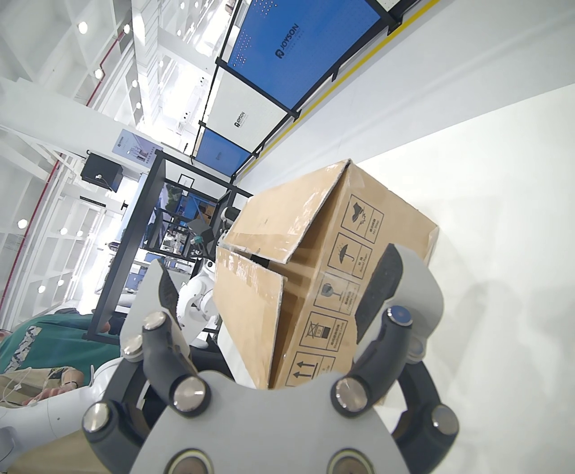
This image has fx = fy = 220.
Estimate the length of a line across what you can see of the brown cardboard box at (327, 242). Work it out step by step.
True span ~ 24.1 cm
Edge pixels: (243, 361), (374, 178)
Span in pixels = sqrt((374 - 243)**2 + (361 - 178)**2) = 225 px
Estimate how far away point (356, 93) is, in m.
1.860
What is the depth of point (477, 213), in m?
0.243
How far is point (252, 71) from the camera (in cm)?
254.5
